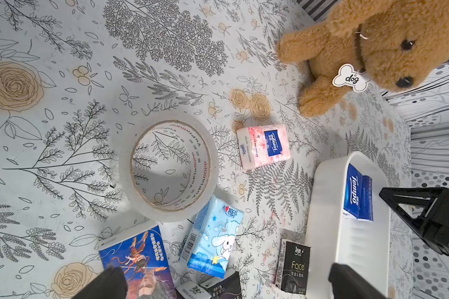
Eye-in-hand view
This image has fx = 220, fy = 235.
Prompt: Gripper fingertips to the white storage box near (x=347, y=241), straight line: at most 800 mm?
(1) Yes
(2) No
Response: 1

Prompt: In the picture, is the white storage box near (x=347, y=241) further left or further right than the tape roll?
(1) left
(2) right
Response: 2

Prompt: The white storage box near (x=347, y=241) stays where it is. Does the tape roll need to move up or down in the image to get there?
(1) up
(2) down
Response: 2

